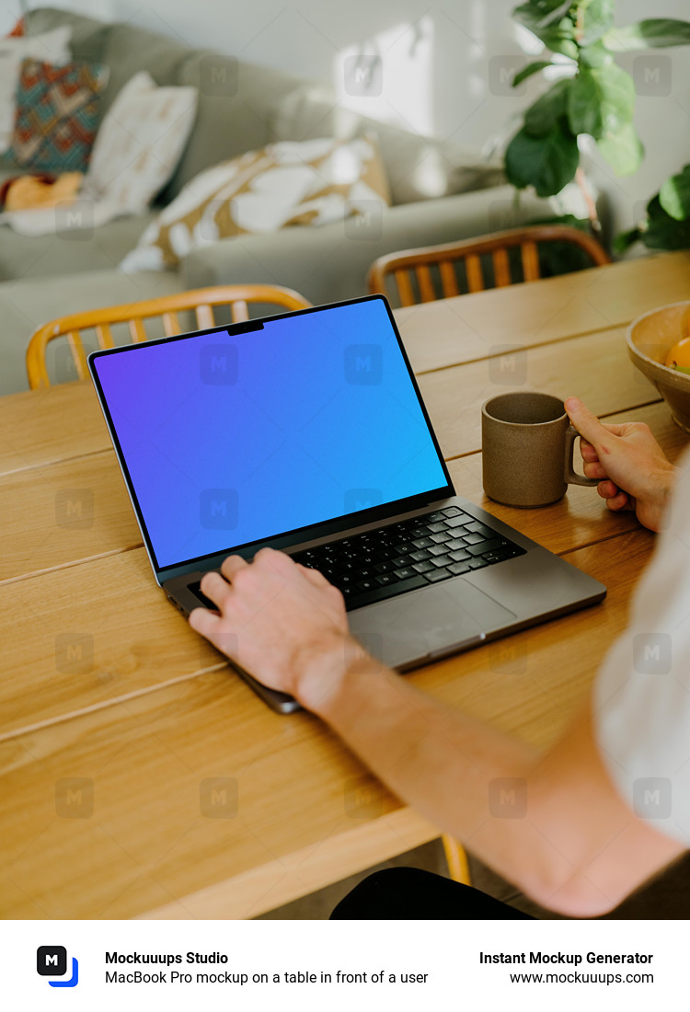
true width of the brown mug at column 527, row 449 (cm): 7.7
length of the white pillow at column 265, row 198 (cm): 52.6
the black keyboard key at column 385, row 592 depth estimate (cm): 98.8
longest side of the laptop keyboard at column 405, row 555 (cm): 24.7
the laptop at column 320, row 482 measured width (cm): 28.4
which nearer the white pillow at column 265, row 198 vs the laptop at column 320, row 482: laptop
real distance the laptop at column 320, row 482 to the white pillow at column 265, row 198 (cm): 159.5
